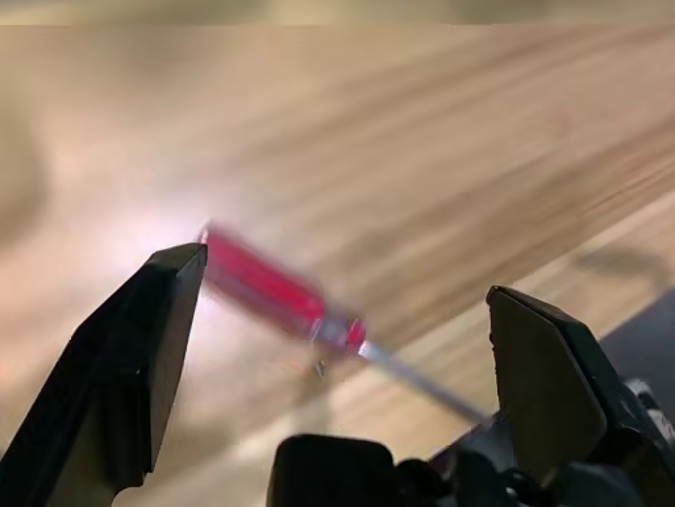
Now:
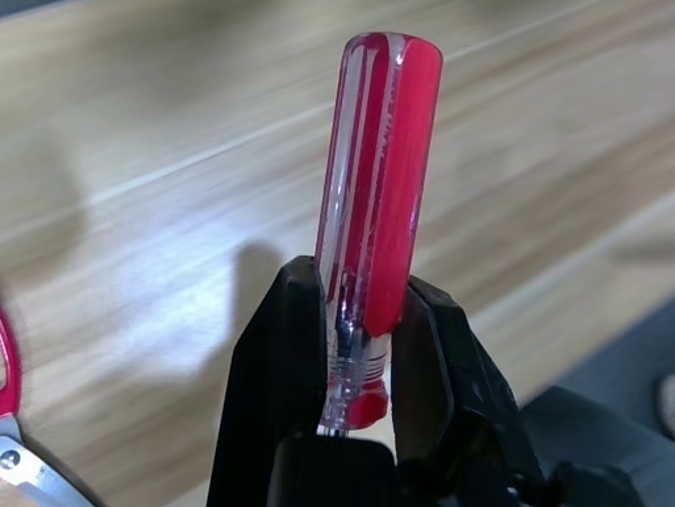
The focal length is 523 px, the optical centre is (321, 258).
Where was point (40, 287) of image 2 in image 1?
out of view
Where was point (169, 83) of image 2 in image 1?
[147, 50]
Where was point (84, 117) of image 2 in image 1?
[52, 80]
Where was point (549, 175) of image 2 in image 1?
[540, 174]
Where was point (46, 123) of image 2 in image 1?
[8, 82]
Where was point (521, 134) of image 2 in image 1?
[514, 130]
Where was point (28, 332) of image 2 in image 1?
out of view
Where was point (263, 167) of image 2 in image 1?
[245, 147]
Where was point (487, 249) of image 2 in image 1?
[475, 246]
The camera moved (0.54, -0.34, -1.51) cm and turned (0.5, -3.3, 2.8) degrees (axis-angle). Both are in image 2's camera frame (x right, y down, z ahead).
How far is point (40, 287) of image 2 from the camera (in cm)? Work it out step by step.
In image 1: out of view, so can't triangulate
Estimated depth ≈ 23.7 cm
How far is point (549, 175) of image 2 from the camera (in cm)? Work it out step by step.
In image 1: (540, 174)
Lens distortion: small
Corrected for the turn = (540, 174) rotated by (-0.5, 3.3, -2.8) degrees = (572, 165)
Disparity in x = 572 - 549 = 23 px
Pixels from centre = 572 - 321 = 251 px
Depth = (focal length · move right - pixels from centre · move ahead) / disparity = (523 · 0.54 - 251 · (-1.51)) / 23 = (282.42 - (-379.01)) / 23 = 661.43 / 23 = 28.8 cm
